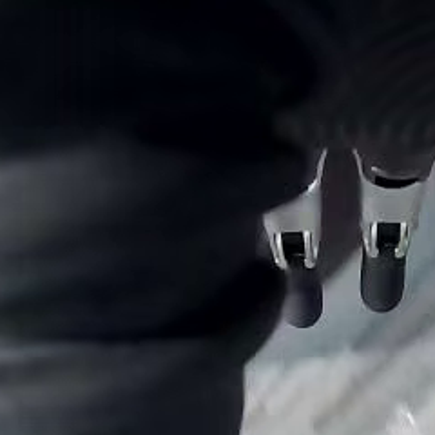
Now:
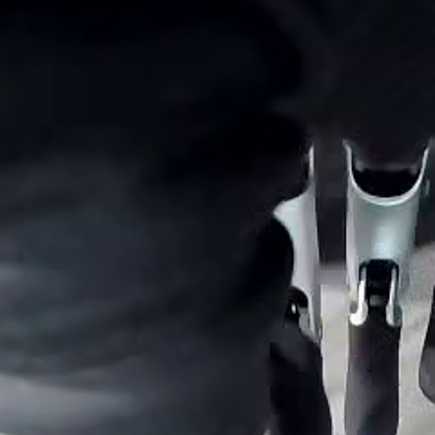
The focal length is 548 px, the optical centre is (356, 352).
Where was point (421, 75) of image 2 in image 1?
on the gripper
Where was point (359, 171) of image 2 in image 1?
on the gripper
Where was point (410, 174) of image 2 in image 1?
on the gripper
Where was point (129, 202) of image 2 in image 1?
on the gripper
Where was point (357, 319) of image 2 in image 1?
moved
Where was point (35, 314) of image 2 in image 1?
on the gripper
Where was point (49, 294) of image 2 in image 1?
on the gripper
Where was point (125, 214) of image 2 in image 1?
on the gripper
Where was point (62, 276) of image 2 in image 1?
on the gripper
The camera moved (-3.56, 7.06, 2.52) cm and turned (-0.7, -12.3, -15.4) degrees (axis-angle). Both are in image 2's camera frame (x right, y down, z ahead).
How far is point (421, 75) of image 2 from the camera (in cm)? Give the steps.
Same point in image 1: it moves with the camera, so can't triangulate
Estimated depth ≈ 6.7 cm
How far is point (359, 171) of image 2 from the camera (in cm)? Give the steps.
Same point in image 1: it moves with the camera, so can't triangulate
Estimated depth ≈ 11.6 cm
